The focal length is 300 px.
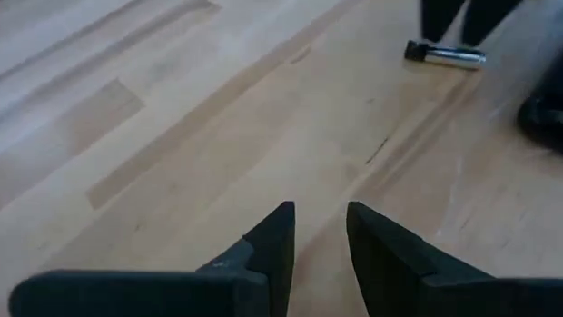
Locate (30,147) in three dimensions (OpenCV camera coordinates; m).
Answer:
(-0.151, -0.006, 0.176)

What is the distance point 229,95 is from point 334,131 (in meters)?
0.069

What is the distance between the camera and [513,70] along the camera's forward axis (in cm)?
16.4

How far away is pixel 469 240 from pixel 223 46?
0.615 ft

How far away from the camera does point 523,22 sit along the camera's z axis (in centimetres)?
18.3

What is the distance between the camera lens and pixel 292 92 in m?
0.178

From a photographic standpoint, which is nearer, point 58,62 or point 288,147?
point 288,147

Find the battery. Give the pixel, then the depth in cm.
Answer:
(447, 55), 17.2 cm

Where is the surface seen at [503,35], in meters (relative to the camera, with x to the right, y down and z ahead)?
(0.138, -0.076, 0.179)

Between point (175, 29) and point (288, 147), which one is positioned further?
point (175, 29)

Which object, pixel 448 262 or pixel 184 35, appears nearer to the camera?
pixel 448 262

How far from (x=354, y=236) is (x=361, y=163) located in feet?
0.201

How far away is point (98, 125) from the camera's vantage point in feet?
0.592

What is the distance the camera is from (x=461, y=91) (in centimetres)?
16.1

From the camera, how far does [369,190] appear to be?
0.138 m

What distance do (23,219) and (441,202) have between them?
0.674 ft

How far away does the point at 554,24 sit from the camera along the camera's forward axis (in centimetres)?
17.8

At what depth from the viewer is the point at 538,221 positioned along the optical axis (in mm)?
122
